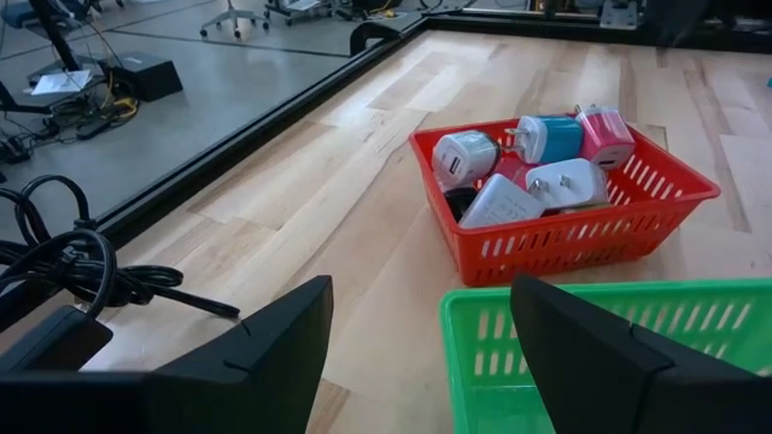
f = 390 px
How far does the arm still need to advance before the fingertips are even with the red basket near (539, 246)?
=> 0.102m
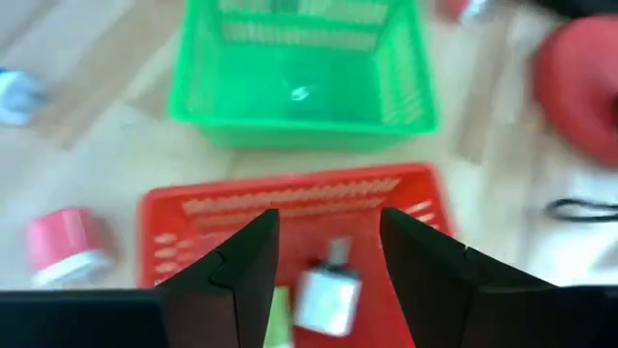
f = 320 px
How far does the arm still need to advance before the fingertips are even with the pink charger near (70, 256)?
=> 0.038m
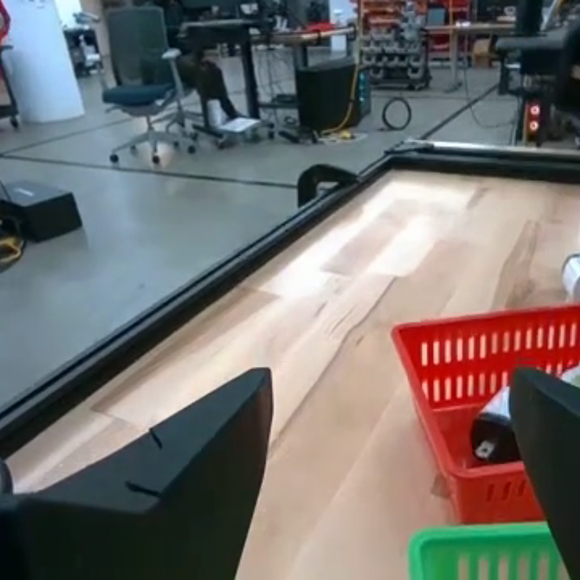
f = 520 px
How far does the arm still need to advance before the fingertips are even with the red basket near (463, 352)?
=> 0.179m
